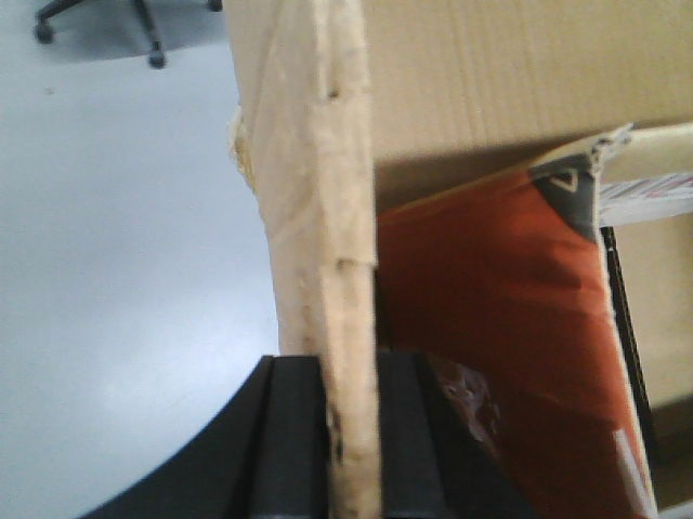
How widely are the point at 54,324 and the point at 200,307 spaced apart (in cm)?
27.2

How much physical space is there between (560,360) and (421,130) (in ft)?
0.48

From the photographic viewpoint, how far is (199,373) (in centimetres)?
103.3

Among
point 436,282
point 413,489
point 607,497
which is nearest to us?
point 413,489

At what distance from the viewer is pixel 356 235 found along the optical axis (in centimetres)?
9.3

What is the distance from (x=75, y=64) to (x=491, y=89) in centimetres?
106.7

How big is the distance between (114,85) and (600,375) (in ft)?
3.59

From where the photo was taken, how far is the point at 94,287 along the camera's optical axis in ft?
3.38

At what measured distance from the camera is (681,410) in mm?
313

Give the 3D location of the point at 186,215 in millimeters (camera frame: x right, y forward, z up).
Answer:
(-289, 1055, 41)

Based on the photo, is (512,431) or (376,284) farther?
(376,284)

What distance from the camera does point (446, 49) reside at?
0.29 metres

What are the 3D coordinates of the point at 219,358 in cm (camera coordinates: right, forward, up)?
(-22.1, 104.0, -23.7)

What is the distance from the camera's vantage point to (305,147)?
3.86 inches

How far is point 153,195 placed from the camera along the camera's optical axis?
3.463 feet

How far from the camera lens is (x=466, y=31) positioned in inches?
11.42

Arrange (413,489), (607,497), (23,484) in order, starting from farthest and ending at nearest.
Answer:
(23,484), (607,497), (413,489)

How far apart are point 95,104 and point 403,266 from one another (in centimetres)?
98.6

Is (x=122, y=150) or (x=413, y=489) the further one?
(x=122, y=150)

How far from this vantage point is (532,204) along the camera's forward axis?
171 millimetres

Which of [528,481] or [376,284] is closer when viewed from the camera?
[528,481]

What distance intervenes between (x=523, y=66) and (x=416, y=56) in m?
0.06

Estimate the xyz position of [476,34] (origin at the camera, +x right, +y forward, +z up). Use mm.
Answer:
(78, 291, 110)
